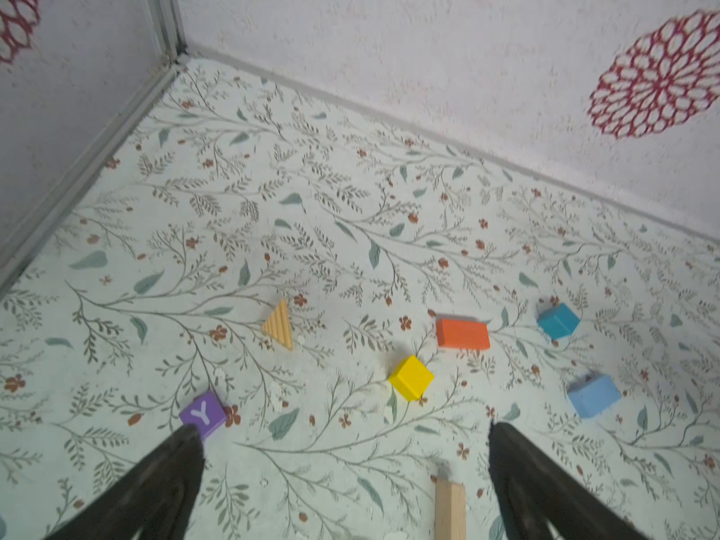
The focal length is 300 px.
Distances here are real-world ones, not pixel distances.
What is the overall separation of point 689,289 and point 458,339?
47.1 cm

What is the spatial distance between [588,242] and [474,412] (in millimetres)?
361

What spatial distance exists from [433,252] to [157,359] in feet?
1.12

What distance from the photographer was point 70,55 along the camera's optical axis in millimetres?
353

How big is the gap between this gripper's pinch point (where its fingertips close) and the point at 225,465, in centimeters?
23.4

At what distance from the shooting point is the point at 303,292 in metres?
0.35

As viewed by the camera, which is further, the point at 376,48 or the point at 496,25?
the point at 376,48

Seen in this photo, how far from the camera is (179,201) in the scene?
0.36 meters

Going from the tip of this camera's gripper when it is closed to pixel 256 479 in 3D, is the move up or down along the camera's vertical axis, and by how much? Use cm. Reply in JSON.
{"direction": "down", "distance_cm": 12.3}

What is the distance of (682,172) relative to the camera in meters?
0.56

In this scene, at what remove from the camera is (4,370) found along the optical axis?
25.0cm

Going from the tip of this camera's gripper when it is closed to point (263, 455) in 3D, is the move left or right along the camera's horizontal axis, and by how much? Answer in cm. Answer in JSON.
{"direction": "left", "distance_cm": 8.4}

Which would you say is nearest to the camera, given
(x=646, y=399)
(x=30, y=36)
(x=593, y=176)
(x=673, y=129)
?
(x=30, y=36)

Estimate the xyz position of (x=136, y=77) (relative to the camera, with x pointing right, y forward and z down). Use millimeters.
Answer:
(-352, 463, -285)

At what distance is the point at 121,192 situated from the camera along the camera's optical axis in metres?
0.34

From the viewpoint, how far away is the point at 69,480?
23.4 cm

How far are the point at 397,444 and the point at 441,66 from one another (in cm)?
50.6

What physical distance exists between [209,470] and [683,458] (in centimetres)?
54.3

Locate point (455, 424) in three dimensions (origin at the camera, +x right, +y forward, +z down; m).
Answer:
(0.102, 0.335, 0.156)

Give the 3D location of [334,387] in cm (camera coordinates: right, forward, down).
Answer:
(-2.8, 31.7, 11.4)

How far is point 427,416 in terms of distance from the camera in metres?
0.33

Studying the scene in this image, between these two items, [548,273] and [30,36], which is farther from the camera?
[548,273]

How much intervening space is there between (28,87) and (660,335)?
869mm

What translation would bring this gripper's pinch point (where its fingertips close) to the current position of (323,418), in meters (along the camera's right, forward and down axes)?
(-0.033, 0.207, 0.088)

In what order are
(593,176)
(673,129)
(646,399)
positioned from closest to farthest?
1. (646,399)
2. (673,129)
3. (593,176)

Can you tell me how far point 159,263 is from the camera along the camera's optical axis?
1.059ft

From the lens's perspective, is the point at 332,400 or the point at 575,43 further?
the point at 575,43
